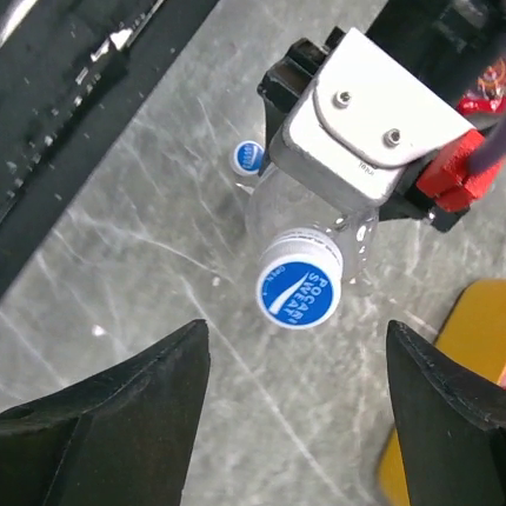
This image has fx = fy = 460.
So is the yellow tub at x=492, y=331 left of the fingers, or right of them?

In this image, the yellow tub at x=492, y=331 sits on the gripper's right.

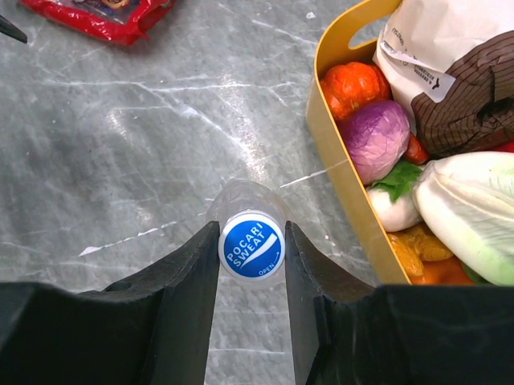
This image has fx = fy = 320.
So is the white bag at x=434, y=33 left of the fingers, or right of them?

In this image, the white bag at x=434, y=33 sits on the gripper's right.

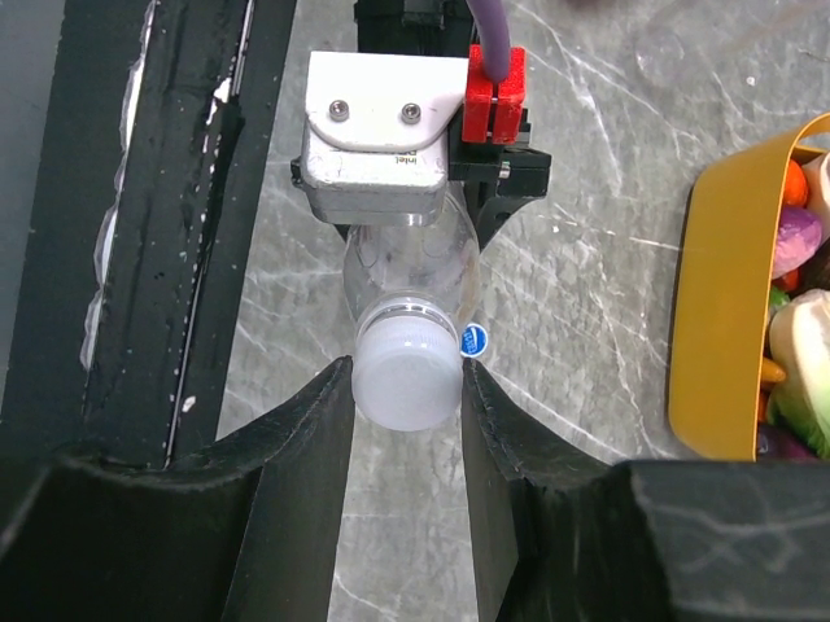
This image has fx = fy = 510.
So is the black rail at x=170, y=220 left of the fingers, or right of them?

In this image, the black rail at x=170, y=220 sits on the gripper's left.

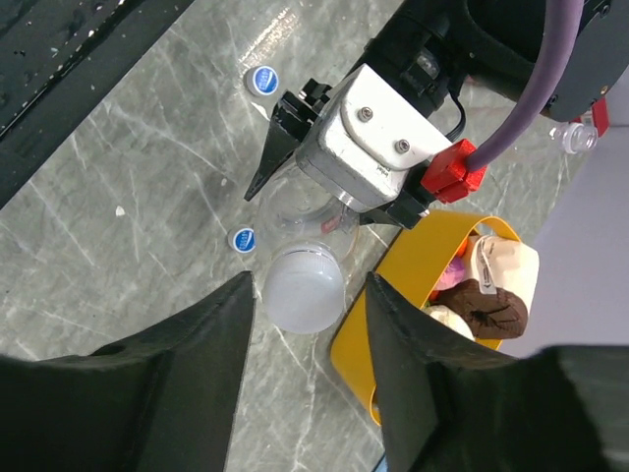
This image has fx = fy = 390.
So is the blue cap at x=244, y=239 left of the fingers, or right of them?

In this image, the blue cap at x=244, y=239 sits on the gripper's left.

